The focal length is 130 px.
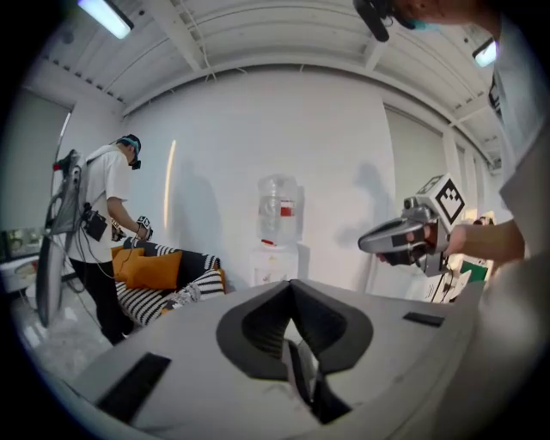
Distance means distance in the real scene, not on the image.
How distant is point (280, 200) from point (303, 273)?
0.688 meters

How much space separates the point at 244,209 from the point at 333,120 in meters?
1.145

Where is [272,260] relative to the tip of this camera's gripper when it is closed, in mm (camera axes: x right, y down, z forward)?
(-59, 211, 641)

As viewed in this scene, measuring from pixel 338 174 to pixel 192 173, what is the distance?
1323 mm

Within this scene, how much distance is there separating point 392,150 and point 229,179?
5.297ft

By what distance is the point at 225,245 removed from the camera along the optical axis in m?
1.076

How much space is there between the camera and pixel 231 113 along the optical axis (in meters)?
1.017

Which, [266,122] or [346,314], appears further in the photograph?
[266,122]

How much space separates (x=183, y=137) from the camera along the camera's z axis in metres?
1.047

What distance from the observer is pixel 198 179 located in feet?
3.481

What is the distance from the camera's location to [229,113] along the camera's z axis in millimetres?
1018

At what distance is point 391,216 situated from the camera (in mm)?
1024

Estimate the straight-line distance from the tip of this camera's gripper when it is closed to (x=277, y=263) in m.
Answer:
0.682

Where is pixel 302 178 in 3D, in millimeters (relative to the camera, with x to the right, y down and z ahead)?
(169, -315, 1032)

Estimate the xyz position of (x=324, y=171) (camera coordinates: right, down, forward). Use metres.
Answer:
(0.359, -0.379, 1.022)

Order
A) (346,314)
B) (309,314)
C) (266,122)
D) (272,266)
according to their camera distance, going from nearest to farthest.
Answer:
(346,314) < (309,314) < (272,266) < (266,122)

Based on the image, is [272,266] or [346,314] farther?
[272,266]

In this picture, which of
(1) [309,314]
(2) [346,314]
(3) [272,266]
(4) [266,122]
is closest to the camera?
(2) [346,314]

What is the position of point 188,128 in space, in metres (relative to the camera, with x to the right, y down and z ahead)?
(-0.982, -0.936, 1.040)

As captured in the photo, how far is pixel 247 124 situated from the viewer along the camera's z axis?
1.019 metres

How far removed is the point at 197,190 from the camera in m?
1.066

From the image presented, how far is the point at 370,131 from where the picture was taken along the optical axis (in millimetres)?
982

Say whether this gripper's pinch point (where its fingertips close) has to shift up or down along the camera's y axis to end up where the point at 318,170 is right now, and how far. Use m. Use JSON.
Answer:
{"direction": "up", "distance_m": 0.438}

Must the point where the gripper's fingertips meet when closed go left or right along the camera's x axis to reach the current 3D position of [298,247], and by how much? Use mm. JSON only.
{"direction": "right", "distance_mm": 136}

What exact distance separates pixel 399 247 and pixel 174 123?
79.54 inches

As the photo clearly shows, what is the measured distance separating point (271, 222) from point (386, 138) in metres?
1.412

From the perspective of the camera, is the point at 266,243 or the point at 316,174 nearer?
the point at 266,243
